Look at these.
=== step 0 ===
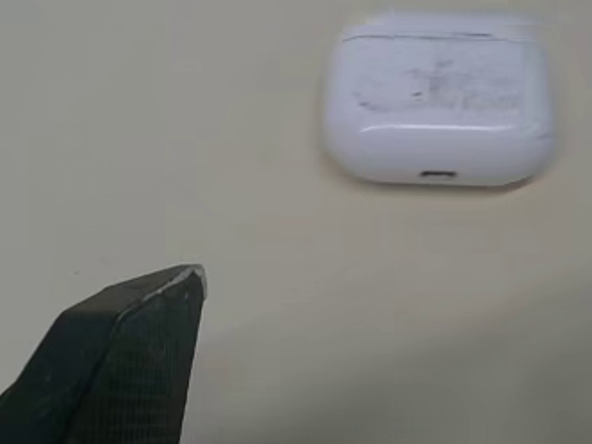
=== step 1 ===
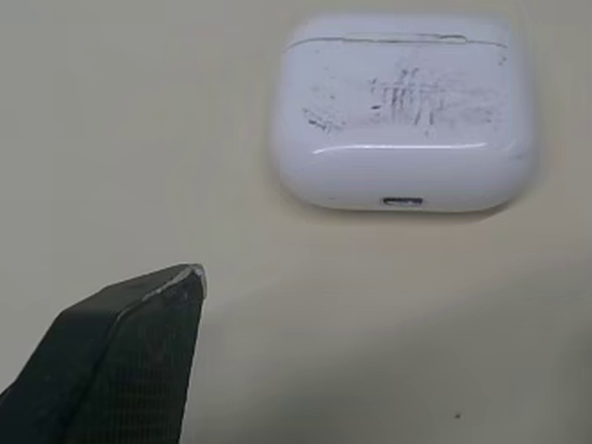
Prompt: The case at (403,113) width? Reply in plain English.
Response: The case at (403,113) has a width of 47 millimeters.

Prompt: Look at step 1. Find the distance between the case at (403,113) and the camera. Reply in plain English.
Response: From the lens, the case at (403,113) is about 123 millimeters away.

